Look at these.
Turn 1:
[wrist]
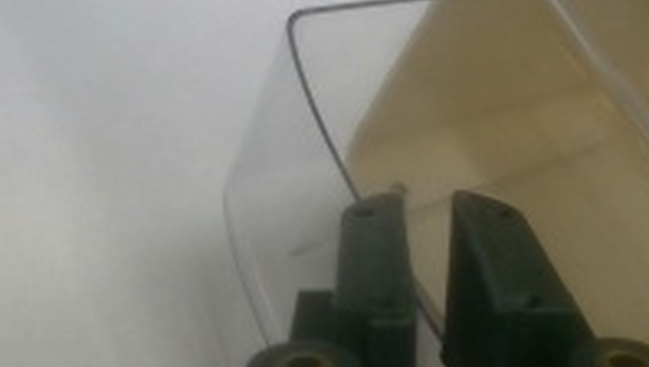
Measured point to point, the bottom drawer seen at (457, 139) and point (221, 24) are 91 millimeters apart.
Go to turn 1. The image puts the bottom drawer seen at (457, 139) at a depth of 221 millimeters.
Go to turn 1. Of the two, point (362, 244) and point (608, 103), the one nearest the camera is point (362, 244).
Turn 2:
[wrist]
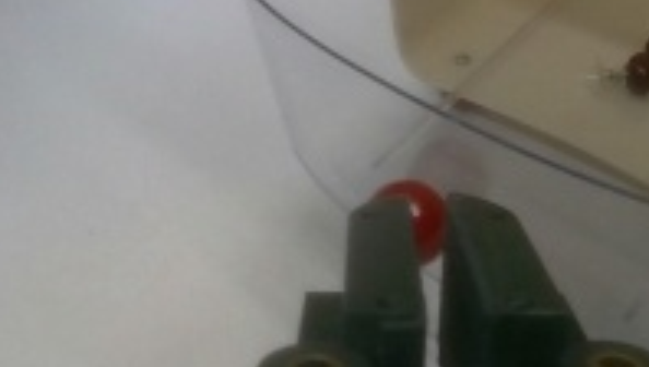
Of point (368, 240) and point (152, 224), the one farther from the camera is point (152, 224).
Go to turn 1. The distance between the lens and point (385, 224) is 92 millimeters.
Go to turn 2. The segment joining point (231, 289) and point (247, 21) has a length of 121 millimeters.
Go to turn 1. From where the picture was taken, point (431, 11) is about 161 millimeters away.
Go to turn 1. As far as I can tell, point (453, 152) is 221 millimeters from the camera.
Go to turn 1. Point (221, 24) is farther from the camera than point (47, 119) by 45 millimeters.
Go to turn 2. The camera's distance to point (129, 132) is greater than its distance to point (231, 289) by 49 millimeters.
